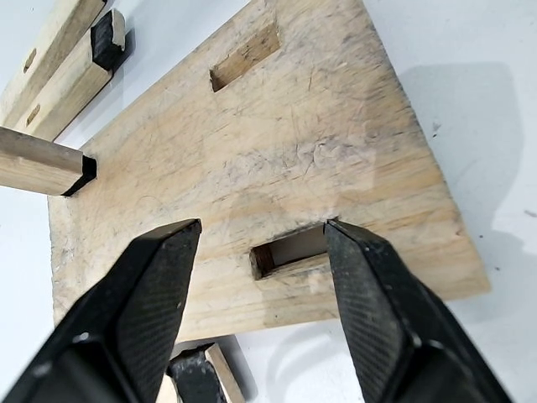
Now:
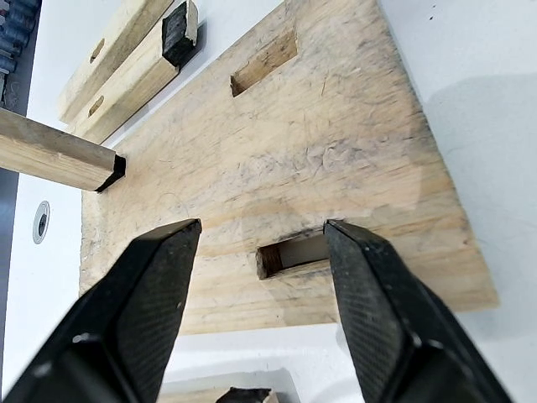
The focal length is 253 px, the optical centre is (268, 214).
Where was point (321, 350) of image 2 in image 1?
hidden
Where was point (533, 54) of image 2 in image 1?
[388, 34]
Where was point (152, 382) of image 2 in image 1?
on the gripper
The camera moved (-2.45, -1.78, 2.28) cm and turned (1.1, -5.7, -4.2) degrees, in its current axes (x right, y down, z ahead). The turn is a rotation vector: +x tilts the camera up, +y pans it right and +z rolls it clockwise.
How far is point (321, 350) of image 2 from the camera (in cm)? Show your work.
Match in image 1: hidden, so can't triangulate
Depth ≈ 11.0 cm
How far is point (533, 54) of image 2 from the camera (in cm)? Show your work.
Match in image 1: (388, 34)
Lens distortion: too large to triangulate
Depth ≈ 9.1 cm
